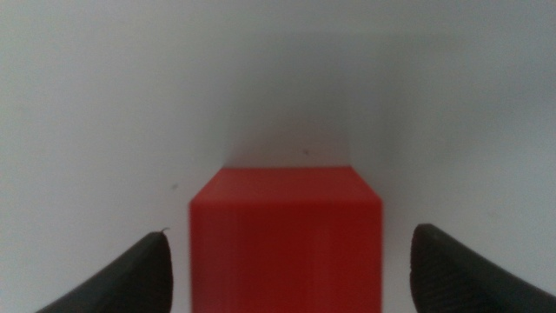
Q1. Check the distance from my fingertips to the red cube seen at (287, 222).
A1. Roughly 1.4 cm.

